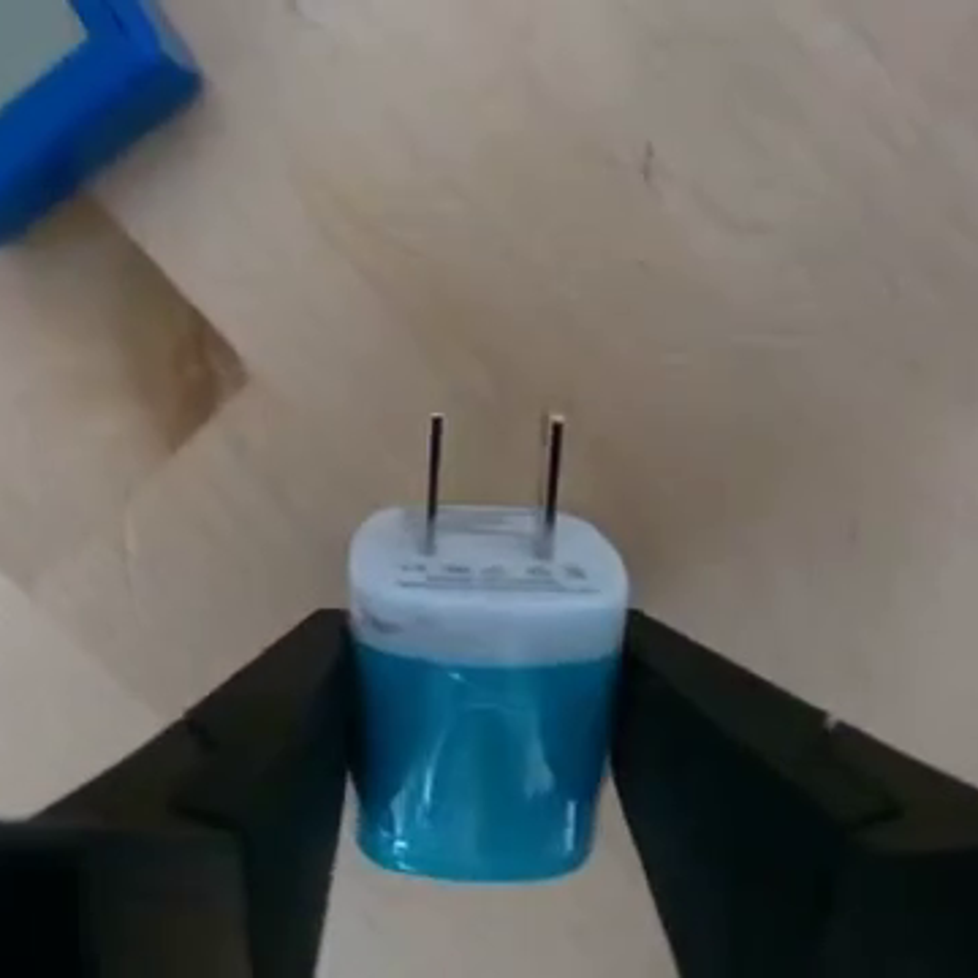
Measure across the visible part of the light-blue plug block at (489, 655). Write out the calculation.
Real size ≈ 4.1 cm
Edges: (489, 506), (489, 881)
Size in pixels = 881 − 506 = 375 px
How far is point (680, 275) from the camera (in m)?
0.100
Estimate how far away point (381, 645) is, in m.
0.088
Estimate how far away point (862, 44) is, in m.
0.091
